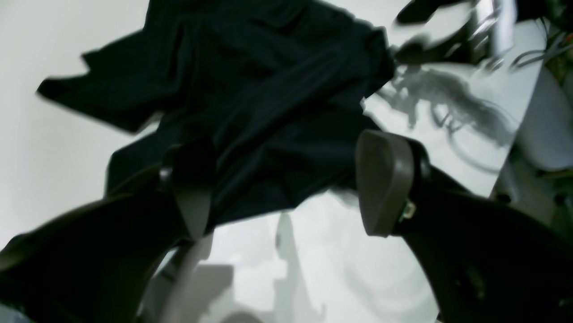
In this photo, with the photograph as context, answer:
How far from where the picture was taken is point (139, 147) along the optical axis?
25.5cm

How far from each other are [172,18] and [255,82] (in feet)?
0.42

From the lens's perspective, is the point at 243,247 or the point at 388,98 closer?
the point at 243,247

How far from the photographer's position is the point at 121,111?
257mm

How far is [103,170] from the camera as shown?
0.808 feet

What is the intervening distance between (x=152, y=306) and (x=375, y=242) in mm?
256

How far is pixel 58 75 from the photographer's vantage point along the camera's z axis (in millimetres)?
259

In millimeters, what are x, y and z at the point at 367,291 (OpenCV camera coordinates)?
(91, 152, 290)

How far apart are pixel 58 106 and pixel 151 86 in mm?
93

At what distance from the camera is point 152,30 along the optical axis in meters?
0.29

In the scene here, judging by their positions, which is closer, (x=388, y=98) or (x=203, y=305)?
(x=203, y=305)

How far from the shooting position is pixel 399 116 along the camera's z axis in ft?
1.25

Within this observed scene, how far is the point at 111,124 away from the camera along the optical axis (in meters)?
0.26

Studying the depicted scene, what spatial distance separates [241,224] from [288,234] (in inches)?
2.16

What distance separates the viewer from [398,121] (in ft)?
1.24

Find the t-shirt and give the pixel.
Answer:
[251, 102]

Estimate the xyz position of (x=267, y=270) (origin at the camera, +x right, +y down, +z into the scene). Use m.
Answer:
(-0.026, 0.117, 0.268)
